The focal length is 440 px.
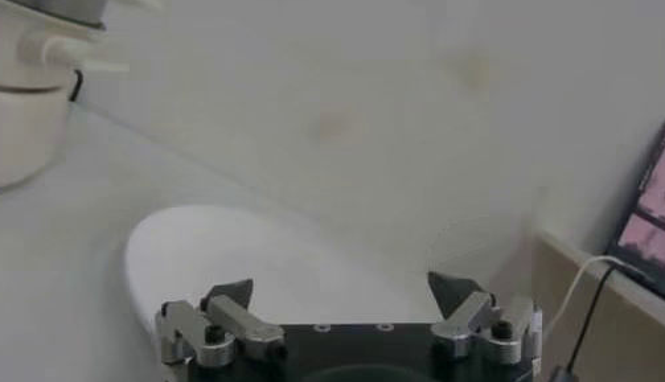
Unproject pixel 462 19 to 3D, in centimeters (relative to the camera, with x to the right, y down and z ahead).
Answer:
(19.2, -25.5, 64.4)

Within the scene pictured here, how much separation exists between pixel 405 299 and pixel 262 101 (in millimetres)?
348

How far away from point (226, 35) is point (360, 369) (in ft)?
1.911

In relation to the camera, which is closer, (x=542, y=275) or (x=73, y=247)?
(x=73, y=247)

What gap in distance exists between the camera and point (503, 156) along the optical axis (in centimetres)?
70.7

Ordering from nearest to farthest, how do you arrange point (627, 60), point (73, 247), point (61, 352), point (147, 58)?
point (61, 352) → point (73, 247) → point (147, 58) → point (627, 60)

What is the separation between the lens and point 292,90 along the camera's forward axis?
0.649 meters

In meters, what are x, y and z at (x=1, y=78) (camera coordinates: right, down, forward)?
(-0.221, -0.075, 0.282)

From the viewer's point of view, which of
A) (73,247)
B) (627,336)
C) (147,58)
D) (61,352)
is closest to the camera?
(61,352)

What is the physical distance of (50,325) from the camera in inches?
9.80

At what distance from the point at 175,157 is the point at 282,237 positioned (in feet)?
0.789

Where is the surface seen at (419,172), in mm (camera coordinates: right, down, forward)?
(139, -30, 700)

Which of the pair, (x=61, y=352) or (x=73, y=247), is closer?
(x=61, y=352)

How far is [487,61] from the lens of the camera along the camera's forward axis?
663 millimetres

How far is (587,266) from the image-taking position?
0.600 metres

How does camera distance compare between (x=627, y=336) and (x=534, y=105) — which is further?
(x=534, y=105)

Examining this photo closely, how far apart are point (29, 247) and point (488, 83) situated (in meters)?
0.622

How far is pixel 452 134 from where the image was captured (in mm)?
688

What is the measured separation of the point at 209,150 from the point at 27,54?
0.379 meters

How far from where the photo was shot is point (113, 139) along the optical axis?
1.885 feet

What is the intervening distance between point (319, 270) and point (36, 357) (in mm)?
308

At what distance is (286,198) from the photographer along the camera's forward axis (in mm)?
689

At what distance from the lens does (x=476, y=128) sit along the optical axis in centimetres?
69.0
